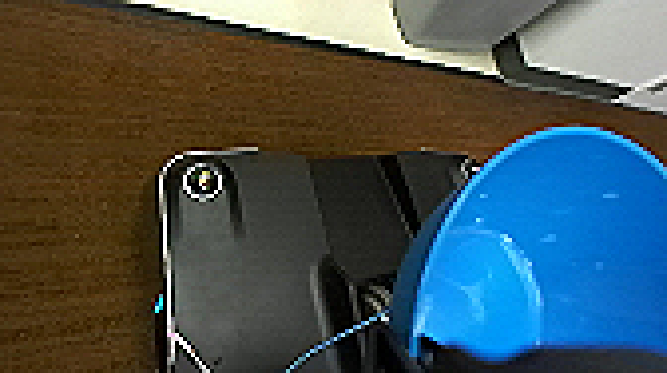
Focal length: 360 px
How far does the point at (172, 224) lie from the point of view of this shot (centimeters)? Approx. 47.9 cm
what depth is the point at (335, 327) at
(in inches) Approx. 19.2 in
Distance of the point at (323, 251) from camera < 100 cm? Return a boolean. True
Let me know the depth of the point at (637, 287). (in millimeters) Approx. 173 mm
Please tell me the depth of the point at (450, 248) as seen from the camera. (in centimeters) Approx. 18.7 cm
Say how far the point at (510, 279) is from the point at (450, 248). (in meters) Approx. 0.040 m
